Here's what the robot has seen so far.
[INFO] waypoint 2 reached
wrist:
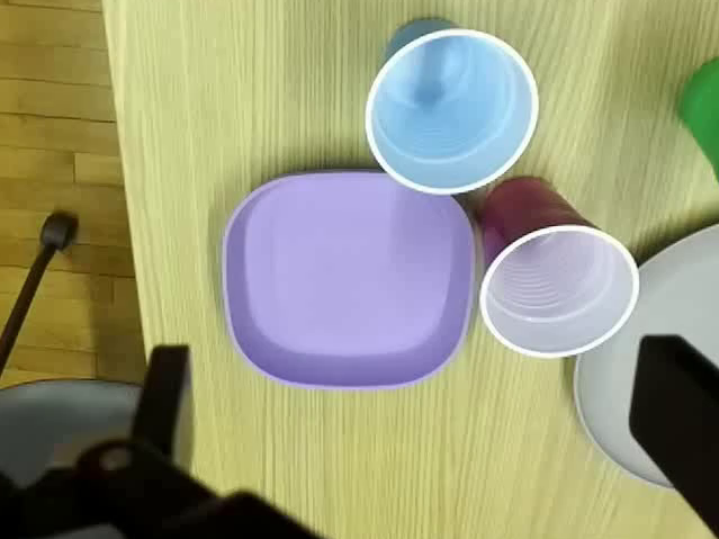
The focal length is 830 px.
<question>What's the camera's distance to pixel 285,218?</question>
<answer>0.619 metres</answer>
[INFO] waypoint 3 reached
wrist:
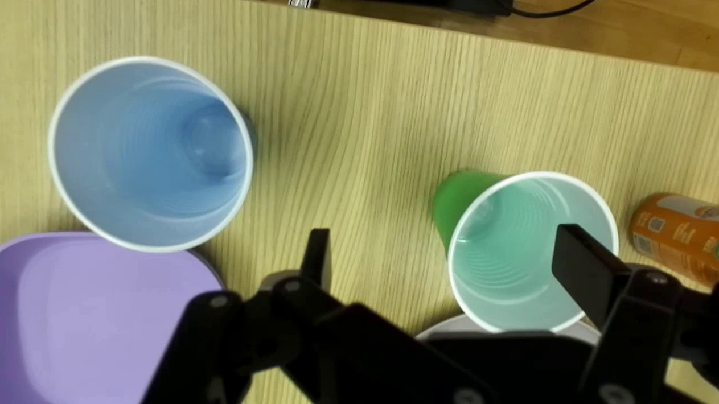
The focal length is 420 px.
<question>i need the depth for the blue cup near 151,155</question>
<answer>0.270 metres</answer>
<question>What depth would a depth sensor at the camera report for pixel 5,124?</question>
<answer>0.309 metres</answer>
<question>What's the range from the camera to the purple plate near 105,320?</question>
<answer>0.339 metres</answer>
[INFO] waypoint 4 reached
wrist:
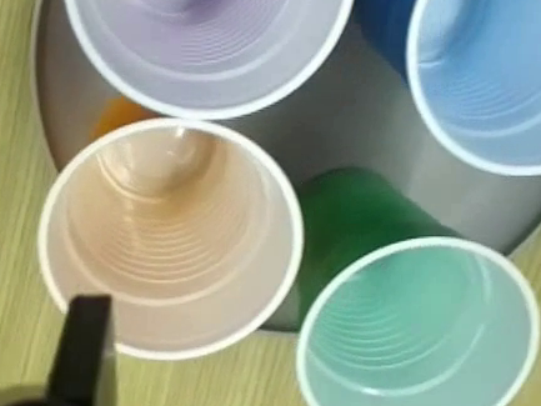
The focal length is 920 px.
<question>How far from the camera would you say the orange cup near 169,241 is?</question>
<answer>0.394 metres</answer>
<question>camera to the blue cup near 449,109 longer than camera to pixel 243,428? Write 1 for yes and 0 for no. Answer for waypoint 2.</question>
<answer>0</answer>
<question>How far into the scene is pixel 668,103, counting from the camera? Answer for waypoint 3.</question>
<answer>0.323 metres</answer>
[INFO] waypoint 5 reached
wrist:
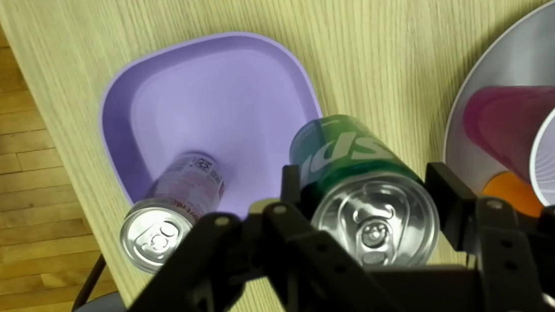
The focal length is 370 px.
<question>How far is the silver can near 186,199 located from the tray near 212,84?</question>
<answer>0.113 metres</answer>
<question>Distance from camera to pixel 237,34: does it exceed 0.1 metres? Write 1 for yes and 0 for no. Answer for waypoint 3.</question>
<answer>1</answer>
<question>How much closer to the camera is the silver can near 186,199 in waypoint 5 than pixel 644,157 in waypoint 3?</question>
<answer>0.061 metres</answer>
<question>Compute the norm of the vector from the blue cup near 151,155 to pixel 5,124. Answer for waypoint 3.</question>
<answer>0.134 metres</answer>
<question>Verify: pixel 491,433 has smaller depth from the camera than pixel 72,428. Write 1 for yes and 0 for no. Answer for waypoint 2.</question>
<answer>1</answer>
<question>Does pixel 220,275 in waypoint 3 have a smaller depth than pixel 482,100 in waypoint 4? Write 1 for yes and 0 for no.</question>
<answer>1</answer>
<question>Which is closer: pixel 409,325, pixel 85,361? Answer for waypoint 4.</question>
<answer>pixel 85,361</answer>
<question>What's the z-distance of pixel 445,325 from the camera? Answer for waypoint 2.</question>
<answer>0.654 metres</answer>
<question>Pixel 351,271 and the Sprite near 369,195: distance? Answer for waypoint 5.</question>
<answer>0.064 metres</answer>
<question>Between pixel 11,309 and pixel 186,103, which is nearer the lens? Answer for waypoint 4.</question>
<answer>pixel 186,103</answer>
